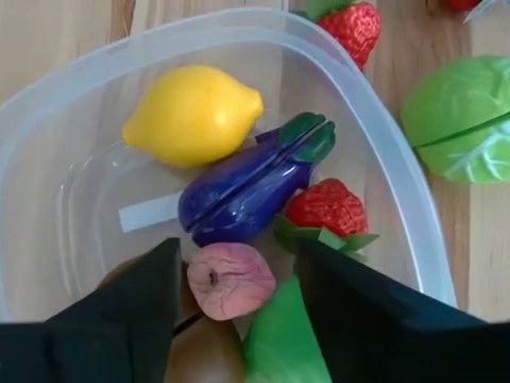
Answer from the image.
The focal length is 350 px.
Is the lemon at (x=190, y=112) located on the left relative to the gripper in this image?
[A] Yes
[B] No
[A]
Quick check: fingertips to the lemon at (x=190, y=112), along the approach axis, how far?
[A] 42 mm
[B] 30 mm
[A]
